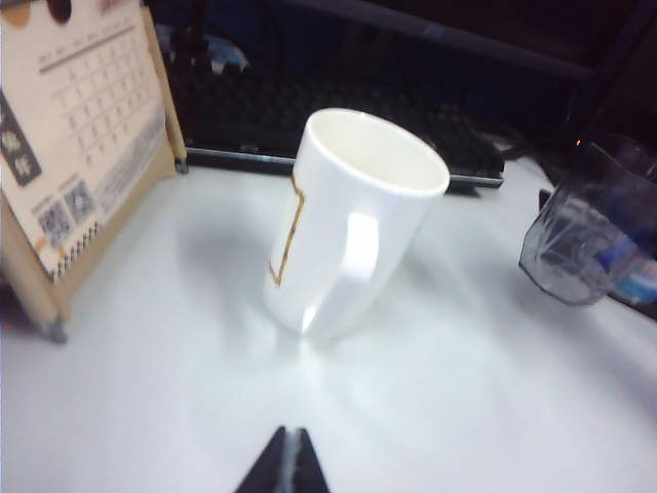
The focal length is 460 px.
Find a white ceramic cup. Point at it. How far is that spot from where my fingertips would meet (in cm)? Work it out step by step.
Where the fingertips would meet: pixel (291, 434), depth ≈ 9.5 cm
White ceramic cup: pixel (368, 180), depth ≈ 21.8 cm
Forward = object depth - fingertip depth = 21.8 - 9.5 = 12.3 cm
Right of the fingertips ≈ 2.4 cm
Down from the fingertips ≈ -7.0 cm
Straight-line distance = √(forward² + right² + down²) = √(12.3² + 2.4² + (-7.0)²) = 14.4 cm
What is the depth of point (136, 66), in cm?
29.8
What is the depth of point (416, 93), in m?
0.582
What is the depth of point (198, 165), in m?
0.397
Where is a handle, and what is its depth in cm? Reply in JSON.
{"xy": [322, 317], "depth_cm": 24.5}
